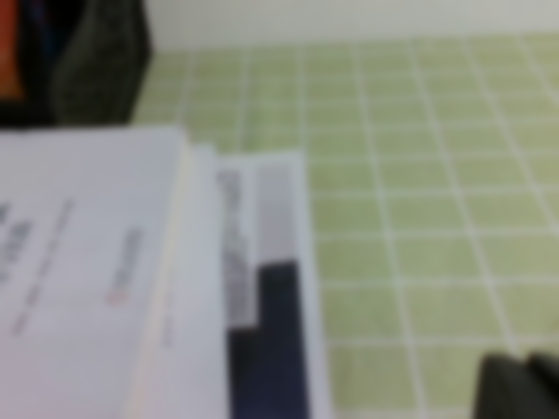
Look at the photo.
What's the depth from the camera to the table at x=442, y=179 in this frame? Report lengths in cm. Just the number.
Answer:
40.1
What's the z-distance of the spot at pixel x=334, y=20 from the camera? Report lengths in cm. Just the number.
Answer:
55.3
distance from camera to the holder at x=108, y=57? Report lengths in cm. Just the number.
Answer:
42.8
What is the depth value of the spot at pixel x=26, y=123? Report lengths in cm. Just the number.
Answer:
31.9
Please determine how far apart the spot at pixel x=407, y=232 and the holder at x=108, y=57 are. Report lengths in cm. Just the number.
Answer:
23.6
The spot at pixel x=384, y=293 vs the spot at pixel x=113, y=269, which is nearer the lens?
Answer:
spot at pixel x=113, y=269
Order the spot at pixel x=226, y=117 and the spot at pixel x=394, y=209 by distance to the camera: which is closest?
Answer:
spot at pixel x=394, y=209
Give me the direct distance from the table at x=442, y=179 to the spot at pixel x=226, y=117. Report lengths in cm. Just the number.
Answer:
17.1
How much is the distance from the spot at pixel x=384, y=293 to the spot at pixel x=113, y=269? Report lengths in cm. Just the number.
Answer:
15.4
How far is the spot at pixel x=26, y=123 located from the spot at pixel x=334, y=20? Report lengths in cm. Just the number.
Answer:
31.9
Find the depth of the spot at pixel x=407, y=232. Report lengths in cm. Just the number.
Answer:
36.3
